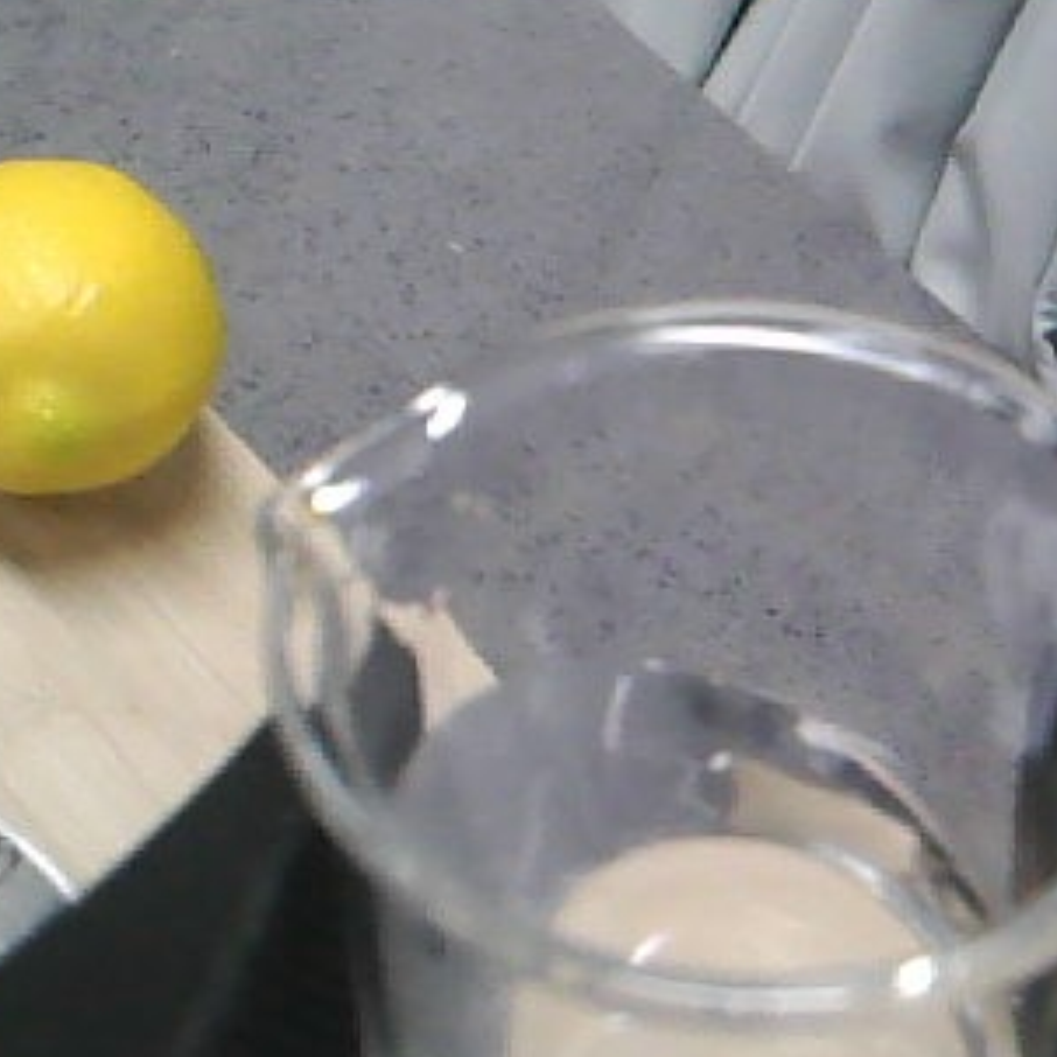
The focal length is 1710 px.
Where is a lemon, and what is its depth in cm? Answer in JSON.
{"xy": [50, 323], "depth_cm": 33.0}
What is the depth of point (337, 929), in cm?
9.4
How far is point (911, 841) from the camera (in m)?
0.147
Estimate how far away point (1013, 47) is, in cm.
64.7
